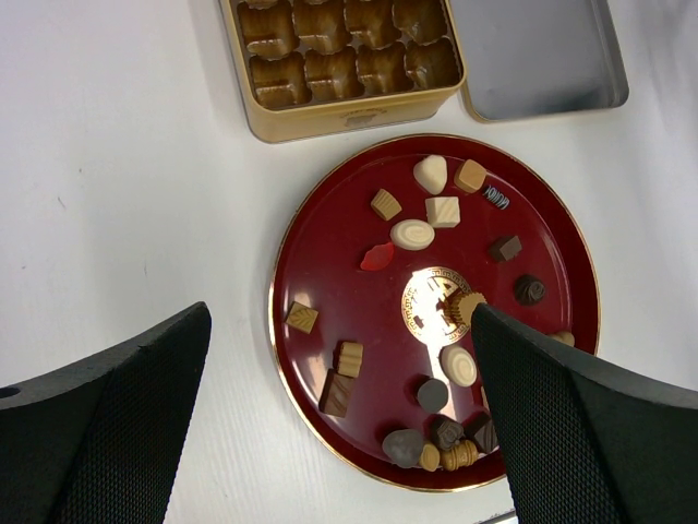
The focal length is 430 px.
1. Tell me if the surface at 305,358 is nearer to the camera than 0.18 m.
no
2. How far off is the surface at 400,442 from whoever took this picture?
0.342 m
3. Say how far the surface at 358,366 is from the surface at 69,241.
0.243 m
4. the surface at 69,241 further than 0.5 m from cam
no
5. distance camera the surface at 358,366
0.339 m
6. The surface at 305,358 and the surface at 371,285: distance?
0.082 m
